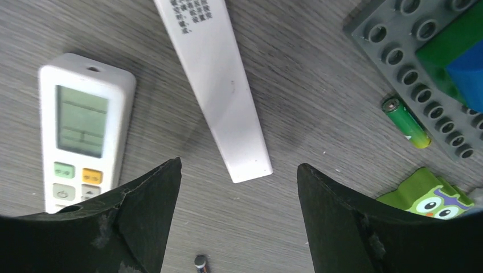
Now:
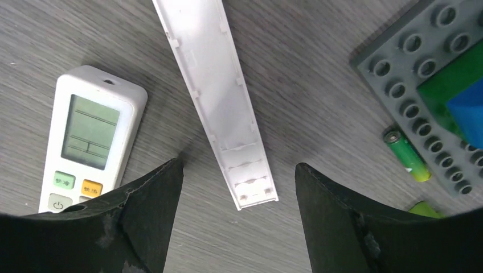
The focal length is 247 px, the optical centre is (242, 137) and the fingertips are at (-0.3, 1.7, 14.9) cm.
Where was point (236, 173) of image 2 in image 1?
[233, 153]
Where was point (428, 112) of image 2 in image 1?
[428, 77]
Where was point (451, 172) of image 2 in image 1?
[452, 136]
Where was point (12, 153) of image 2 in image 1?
[11, 147]
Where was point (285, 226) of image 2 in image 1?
[286, 199]
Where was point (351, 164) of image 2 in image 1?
[350, 135]
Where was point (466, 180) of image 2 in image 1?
[467, 144]
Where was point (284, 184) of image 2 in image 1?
[283, 159]
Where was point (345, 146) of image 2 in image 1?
[343, 117]
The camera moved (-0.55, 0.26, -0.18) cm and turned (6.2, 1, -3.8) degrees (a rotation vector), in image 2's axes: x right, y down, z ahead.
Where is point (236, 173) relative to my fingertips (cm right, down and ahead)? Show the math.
In image 1: (233, 153)
Lens distortion: small
Corrected for the turn = (233, 153) rotated by (-6.2, -1, 3.8) degrees = (227, 179)
Disparity in x = 227 − 236 = -9 px, too small to triangulate
Estimated depth ≈ 15.7 cm
Right of the camera = (x − centre x) × depth ÷ focal length = (236 − 242) × 15.7 ÷ 247 = -0.4 cm
Down from the camera = (y − centre y) × depth ÷ focal length = (173 − 137) × 15.7 ÷ 247 = 2.3 cm
From the fingertips = (right, down, depth) − fingertips = (-0.4, 2.3, 15.7) − (-0.3, 1.7, 14.9) = (-0.1, 0.6, 0.8) cm
If I closed now, would that point be between the fingertips? yes
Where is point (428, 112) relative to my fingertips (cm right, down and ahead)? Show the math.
In image 1: (428, 77)
Lens distortion: small
Corrected for the turn = (428, 77) rotated by (-6.2, -1, 3.8) degrees = (421, 117)
Disparity in x = 421 − 428 = -7 px, too small to triangulate
Estimated depth ≈ 13.3 cm
Right of the camera = (x − centre x) × depth ÷ focal length = (428 − 242) × 13.3 ÷ 247 = 10.0 cm
Down from the camera = (y − centre y) × depth ÷ focal length = (112 − 137) × 13.3 ÷ 247 = -1.3 cm
From the fingertips = (right, down, depth) − fingertips = (10.0, -1.3, 13.3) − (-0.3, 1.7, 14.9) = (10.3, -3.0, -1.6) cm
If I closed now, would that point be between the fingertips? no
